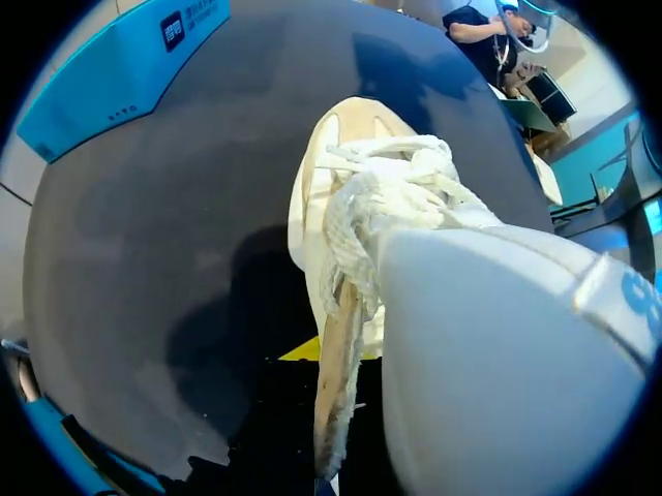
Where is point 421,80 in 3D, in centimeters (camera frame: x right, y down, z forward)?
(14.3, -26.7, 23.5)

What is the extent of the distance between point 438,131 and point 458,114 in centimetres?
8.9

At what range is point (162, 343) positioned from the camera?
0.120 m

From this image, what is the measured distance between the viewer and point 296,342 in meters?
0.141

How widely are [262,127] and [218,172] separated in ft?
0.188

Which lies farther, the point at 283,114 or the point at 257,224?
the point at 283,114

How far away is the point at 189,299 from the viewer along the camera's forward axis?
13.2 centimetres

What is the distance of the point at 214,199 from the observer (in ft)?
0.486

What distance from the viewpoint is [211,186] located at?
149mm

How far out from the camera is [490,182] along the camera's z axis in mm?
214

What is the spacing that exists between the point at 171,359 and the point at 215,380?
1.55 inches

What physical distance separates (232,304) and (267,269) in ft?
0.116

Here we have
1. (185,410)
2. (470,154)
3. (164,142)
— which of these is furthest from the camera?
(470,154)

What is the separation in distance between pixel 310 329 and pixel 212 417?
0.112 m

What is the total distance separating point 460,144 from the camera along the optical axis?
21.5 centimetres

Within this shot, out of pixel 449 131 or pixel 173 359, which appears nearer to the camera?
pixel 173 359

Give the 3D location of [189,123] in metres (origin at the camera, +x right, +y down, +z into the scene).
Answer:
(-0.137, -0.128, 0.155)

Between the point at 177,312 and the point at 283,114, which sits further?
the point at 283,114

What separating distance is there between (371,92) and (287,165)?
5.91 inches

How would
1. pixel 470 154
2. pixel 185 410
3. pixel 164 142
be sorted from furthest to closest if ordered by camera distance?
1. pixel 470 154
2. pixel 164 142
3. pixel 185 410

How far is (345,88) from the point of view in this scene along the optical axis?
19.6cm

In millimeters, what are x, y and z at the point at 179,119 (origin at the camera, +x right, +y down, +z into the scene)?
(-154, -138, 154)

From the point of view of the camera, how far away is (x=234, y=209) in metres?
0.150
